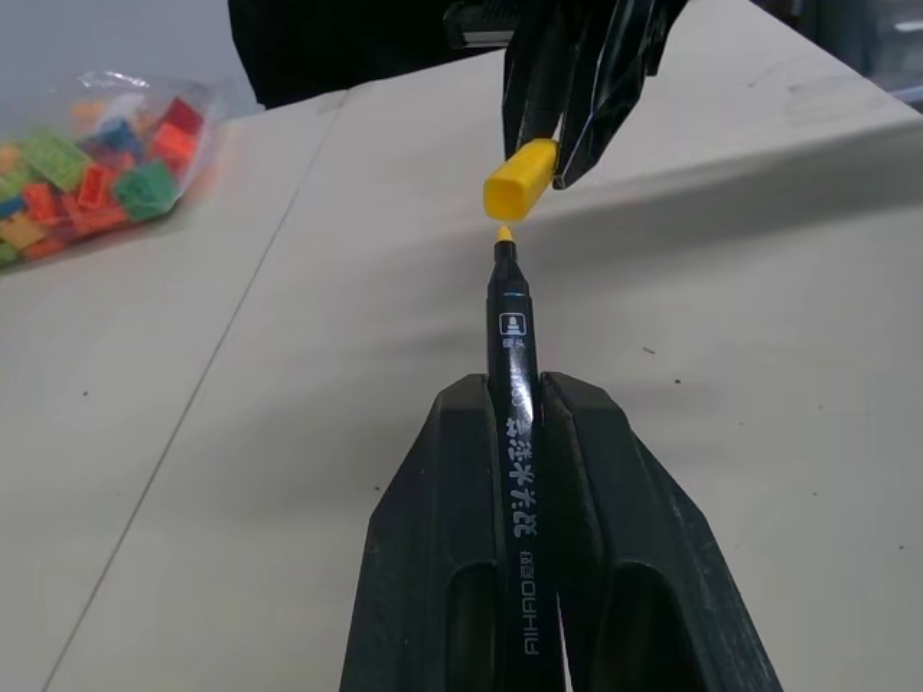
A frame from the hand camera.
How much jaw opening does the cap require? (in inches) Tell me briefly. 0.5 in or so.
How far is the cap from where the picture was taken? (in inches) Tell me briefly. Estimated at 4.9 in.
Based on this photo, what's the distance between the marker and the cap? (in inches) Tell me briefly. About 2.4 in, straight-line.
